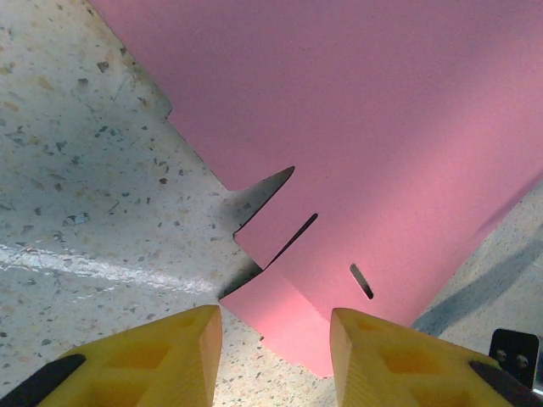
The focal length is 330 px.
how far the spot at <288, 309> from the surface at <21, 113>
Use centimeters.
about 14.0 centimetres

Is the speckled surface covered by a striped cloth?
No, there is no striped cloth on the speckled surface.

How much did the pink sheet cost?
Can't tell from the photo.

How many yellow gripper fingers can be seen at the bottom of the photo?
There are two yellow gripper fingers.

